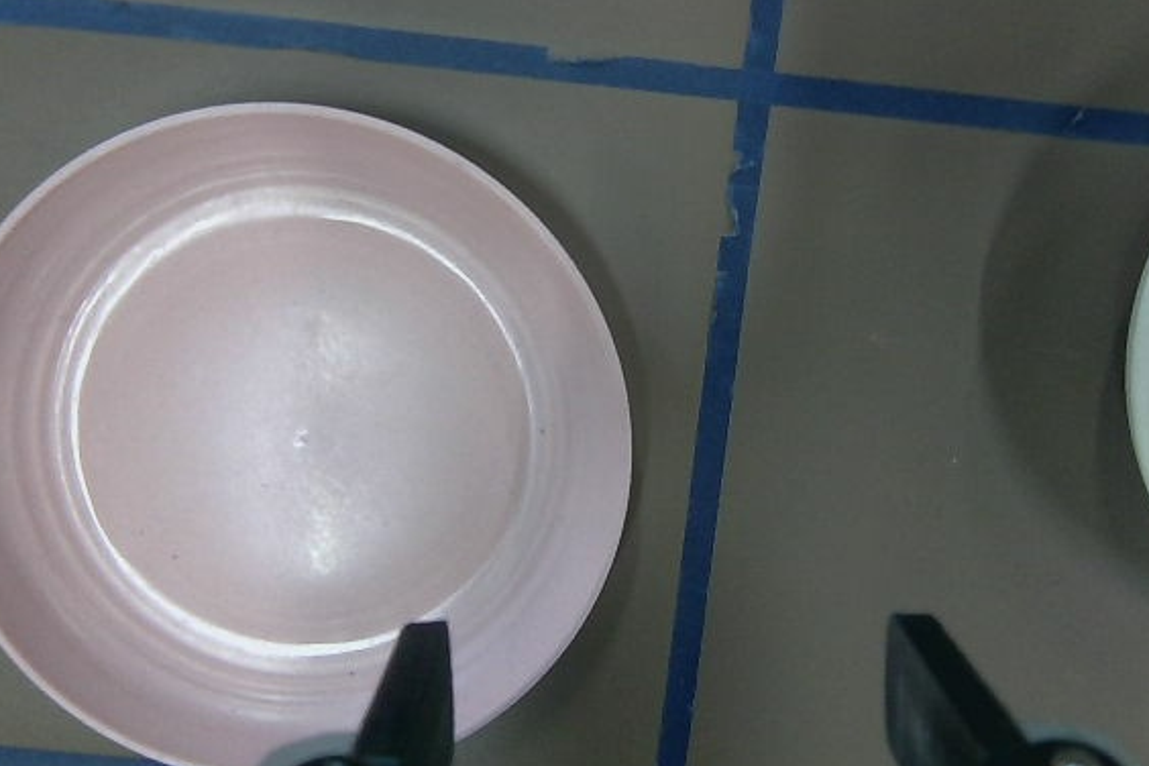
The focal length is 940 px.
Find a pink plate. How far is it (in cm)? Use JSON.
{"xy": [282, 398], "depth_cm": 29.4}
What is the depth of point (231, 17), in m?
0.28
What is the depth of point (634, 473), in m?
0.31
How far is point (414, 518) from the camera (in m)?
0.30
